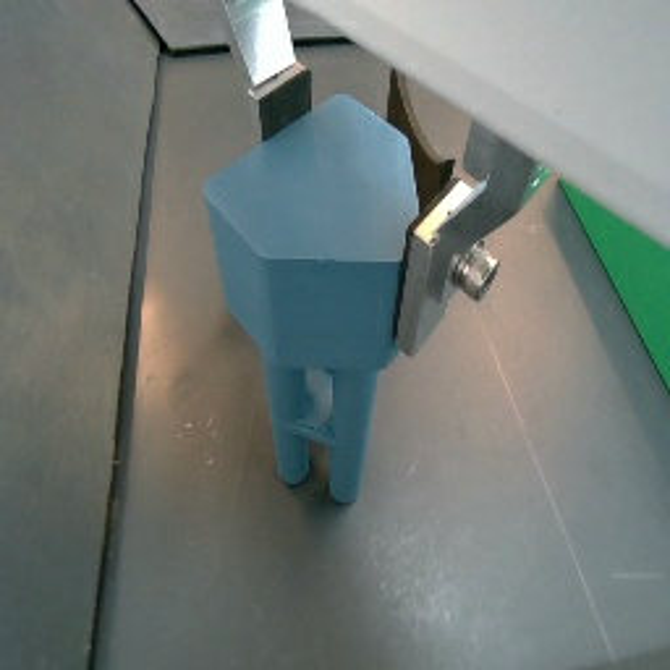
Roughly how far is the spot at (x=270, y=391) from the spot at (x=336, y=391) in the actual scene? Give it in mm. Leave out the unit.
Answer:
34
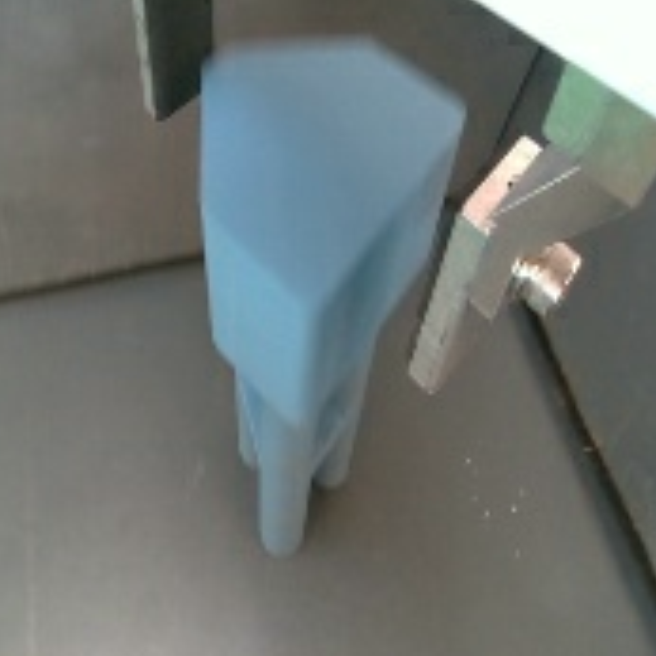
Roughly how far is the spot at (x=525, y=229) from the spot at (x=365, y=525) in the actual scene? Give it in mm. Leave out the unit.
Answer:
173
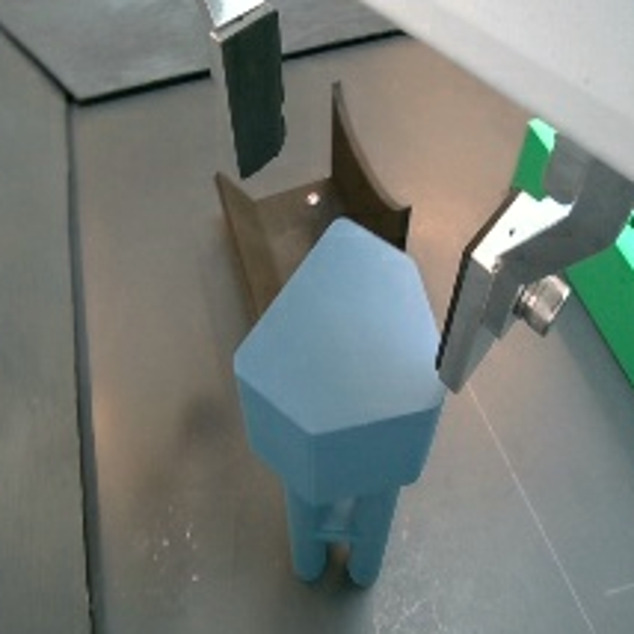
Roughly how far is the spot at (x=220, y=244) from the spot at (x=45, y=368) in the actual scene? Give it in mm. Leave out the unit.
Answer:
144
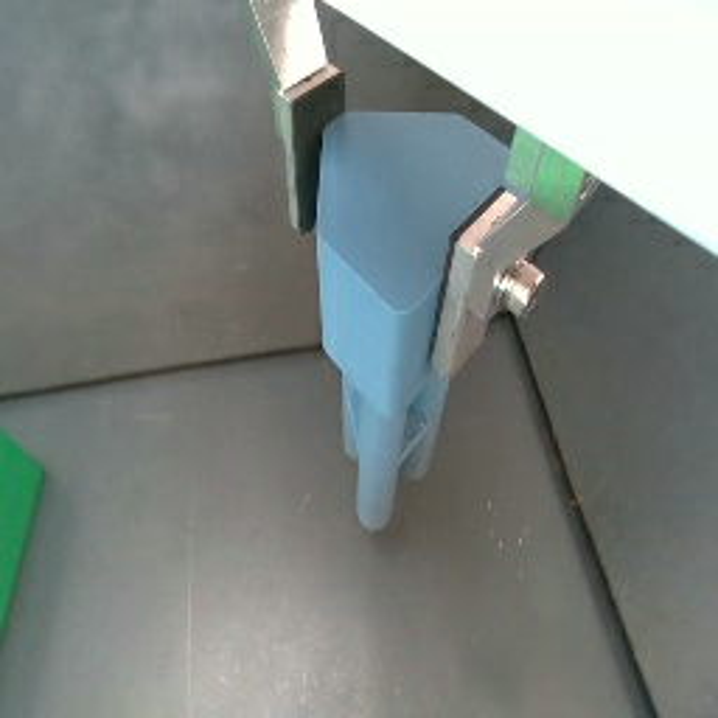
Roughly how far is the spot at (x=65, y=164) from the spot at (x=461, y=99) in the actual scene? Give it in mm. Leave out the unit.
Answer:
275
